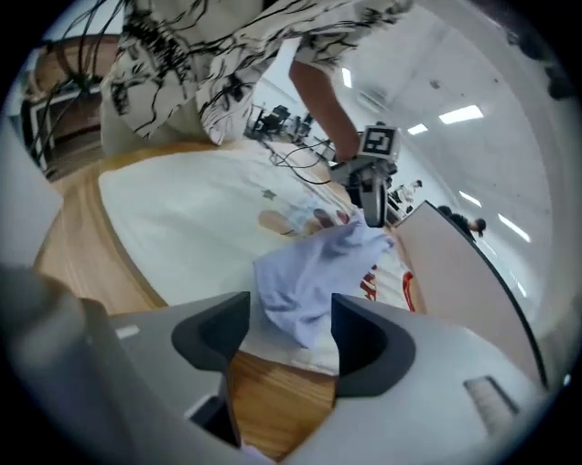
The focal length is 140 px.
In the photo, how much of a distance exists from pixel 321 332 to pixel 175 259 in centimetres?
16.1

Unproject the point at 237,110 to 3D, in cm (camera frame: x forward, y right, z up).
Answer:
(28.2, -14.5, 32.8)

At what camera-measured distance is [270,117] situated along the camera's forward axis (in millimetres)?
3066

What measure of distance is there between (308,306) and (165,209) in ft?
0.629

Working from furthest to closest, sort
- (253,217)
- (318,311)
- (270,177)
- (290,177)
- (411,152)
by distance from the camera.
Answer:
(411,152)
(290,177)
(270,177)
(253,217)
(318,311)

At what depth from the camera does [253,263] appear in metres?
0.145

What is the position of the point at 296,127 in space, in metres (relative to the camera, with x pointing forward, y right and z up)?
(3.829, 0.194, 3.414)

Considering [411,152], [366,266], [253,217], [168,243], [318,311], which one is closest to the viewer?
[168,243]

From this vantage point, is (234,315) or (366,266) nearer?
(234,315)

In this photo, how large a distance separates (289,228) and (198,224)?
0.127m

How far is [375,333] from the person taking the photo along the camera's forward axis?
0.161 feet

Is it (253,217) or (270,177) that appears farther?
(270,177)

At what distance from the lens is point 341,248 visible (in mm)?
234

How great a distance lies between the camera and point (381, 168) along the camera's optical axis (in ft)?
0.709

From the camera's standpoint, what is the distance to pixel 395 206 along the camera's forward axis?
10.056 feet

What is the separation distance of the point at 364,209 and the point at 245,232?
20.6 centimetres

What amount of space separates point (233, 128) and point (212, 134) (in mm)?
89

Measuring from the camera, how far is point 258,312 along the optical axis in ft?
0.379

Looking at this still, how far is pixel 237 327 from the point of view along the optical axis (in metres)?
0.074

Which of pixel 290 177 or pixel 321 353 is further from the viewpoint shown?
pixel 290 177

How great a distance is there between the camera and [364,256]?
10.49 inches

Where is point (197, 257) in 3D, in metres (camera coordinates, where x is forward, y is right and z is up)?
(0.118, -0.090, -0.024)

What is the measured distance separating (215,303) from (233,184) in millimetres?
200
